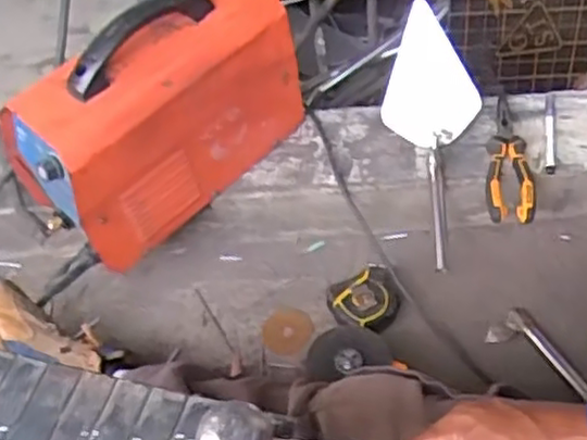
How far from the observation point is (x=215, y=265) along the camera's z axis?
101.9cm

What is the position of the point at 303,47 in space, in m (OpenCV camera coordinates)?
(0.019, -0.305, 1.351)

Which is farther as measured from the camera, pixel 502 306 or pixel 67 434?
pixel 502 306

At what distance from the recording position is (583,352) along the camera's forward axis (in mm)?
873

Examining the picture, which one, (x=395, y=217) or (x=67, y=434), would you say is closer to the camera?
(x=67, y=434)

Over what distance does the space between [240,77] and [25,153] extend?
0.841 feet

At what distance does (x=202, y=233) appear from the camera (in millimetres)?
1020

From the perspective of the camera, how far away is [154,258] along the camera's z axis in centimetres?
104.4

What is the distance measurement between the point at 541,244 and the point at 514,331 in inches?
5.47

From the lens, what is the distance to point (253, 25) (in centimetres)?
85.1

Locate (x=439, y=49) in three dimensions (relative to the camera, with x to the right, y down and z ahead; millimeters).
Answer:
(182, -211, 940)

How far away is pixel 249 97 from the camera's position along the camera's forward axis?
35.79 inches

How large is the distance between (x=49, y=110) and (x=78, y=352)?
0.263 meters

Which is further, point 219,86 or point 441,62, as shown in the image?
point 441,62

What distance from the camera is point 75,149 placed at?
76.4 cm

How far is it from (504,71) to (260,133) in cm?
38.6

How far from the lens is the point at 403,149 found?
38.64 inches

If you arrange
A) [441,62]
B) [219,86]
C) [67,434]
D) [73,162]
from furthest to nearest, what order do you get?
[441,62] > [219,86] > [73,162] > [67,434]

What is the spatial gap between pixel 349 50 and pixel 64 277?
84.5 cm

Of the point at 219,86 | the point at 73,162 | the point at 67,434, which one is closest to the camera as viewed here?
the point at 67,434

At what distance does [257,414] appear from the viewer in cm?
37.7

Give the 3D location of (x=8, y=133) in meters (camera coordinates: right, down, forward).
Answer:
(-0.318, -0.096, 0.863)

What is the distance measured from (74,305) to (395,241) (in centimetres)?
43.3
